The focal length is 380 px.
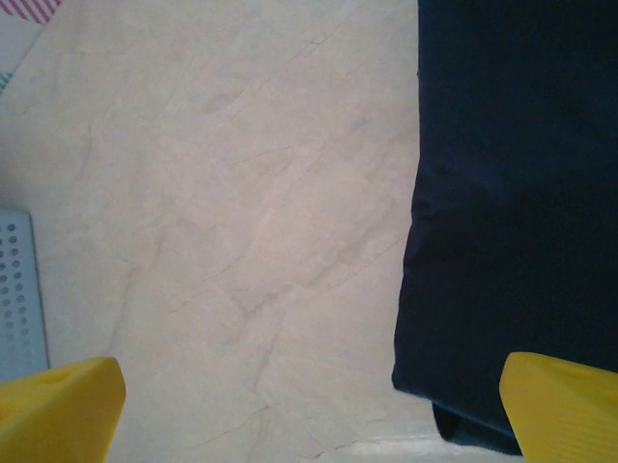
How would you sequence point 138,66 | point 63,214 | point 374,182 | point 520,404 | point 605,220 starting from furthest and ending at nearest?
point 63,214, point 138,66, point 374,182, point 605,220, point 520,404

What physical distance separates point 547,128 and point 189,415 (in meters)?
0.372

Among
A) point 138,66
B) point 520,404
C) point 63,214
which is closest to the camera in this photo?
point 520,404

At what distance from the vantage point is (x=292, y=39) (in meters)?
0.249

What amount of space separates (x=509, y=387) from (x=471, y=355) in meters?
0.136

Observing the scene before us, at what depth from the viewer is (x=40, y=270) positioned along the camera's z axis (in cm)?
47.1

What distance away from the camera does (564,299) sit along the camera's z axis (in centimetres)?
18.9

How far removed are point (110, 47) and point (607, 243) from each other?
39.7 cm

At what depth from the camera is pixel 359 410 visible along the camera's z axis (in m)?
0.268

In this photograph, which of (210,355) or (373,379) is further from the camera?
(210,355)

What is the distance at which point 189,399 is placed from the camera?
1.187 ft

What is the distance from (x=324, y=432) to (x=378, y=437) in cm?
4.3

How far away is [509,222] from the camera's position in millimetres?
198

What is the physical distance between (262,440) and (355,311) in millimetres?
157

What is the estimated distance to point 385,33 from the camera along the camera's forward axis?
0.716 ft

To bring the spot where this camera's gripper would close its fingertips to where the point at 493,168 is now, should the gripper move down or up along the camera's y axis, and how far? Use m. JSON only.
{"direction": "up", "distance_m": 0.069}

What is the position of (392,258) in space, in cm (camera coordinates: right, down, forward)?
(5.5, 1.6, 23.8)

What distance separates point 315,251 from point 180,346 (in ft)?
0.593

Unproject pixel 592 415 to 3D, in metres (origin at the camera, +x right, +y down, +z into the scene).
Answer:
(0.049, 0.031, 0.064)

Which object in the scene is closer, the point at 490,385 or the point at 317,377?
the point at 490,385

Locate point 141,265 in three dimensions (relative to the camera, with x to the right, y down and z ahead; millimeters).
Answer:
(-158, 32, 366)

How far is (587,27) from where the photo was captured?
166 mm

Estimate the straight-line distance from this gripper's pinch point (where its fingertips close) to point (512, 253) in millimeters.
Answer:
154

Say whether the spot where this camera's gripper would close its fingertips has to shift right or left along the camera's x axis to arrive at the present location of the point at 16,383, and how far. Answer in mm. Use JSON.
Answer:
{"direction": "left", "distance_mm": 60}

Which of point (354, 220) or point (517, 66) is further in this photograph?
point (354, 220)

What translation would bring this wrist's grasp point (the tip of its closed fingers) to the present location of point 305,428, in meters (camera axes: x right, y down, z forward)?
(-0.001, 0.118, 0.202)

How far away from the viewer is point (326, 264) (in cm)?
26.3
